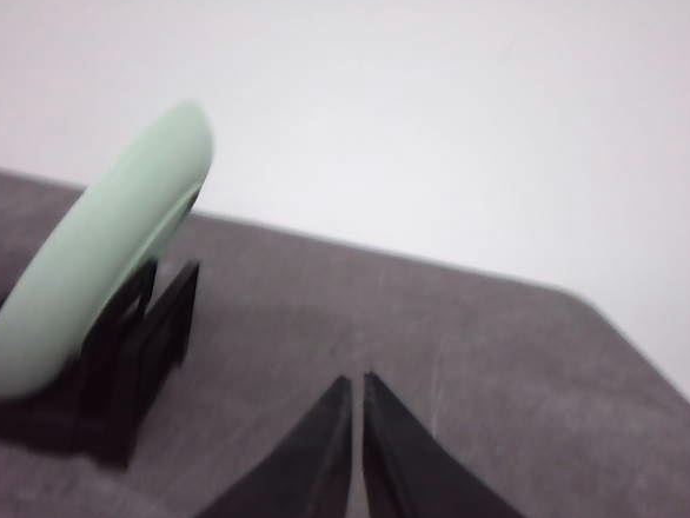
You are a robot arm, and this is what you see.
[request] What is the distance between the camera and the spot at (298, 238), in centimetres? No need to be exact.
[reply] 72 cm.
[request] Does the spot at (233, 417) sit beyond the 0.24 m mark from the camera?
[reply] Yes.
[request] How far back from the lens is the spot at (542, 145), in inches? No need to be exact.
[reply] 27 in.
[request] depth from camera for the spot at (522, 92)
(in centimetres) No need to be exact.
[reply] 66 cm.
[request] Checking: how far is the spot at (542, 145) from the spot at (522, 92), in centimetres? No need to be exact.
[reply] 7 cm.
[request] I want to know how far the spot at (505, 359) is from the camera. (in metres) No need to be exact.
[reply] 0.53 m.
